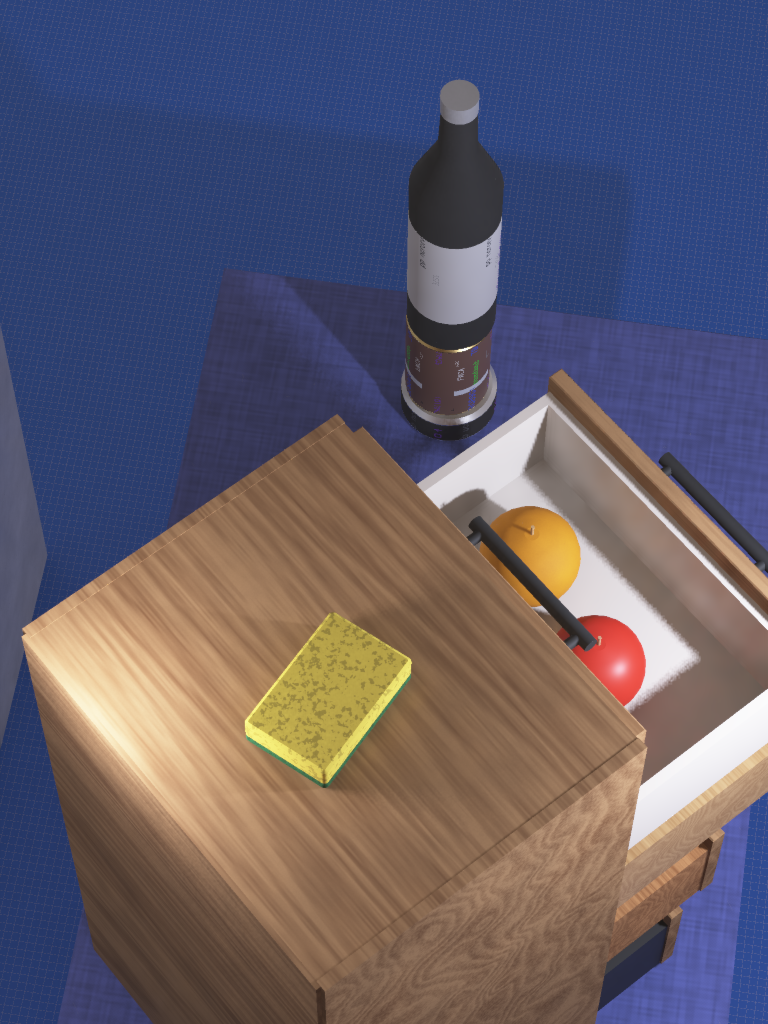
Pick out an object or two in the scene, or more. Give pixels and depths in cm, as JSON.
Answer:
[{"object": "bottle", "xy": [454, 229], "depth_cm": 233.5}]

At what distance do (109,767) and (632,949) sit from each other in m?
0.559

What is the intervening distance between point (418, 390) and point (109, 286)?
0.975 m

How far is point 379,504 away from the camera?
1943 mm

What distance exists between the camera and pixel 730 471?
2.600 meters

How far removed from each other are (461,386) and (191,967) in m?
0.669

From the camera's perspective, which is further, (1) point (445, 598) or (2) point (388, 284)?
(2) point (388, 284)

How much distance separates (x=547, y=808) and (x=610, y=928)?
0.314 metres

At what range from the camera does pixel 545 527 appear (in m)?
2.106

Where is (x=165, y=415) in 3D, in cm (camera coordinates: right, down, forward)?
(-25.0, -11.1, 337.3)

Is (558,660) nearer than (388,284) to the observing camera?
Yes

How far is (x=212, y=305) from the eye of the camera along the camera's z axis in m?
3.447

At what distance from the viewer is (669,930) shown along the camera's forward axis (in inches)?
90.56

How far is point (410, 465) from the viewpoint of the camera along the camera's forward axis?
2.602 m

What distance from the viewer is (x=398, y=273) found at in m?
3.470

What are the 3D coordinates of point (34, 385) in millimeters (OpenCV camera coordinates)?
(-403, -146, 3393)

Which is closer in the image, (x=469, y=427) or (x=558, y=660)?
(x=558, y=660)

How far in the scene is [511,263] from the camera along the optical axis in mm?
3477
